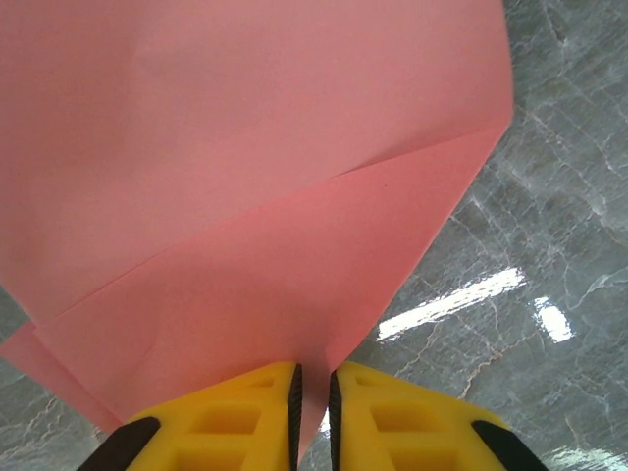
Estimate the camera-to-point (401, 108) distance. 4.0 inches.
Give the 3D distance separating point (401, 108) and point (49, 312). 4.3 inches.
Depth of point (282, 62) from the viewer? 3.8 inches.
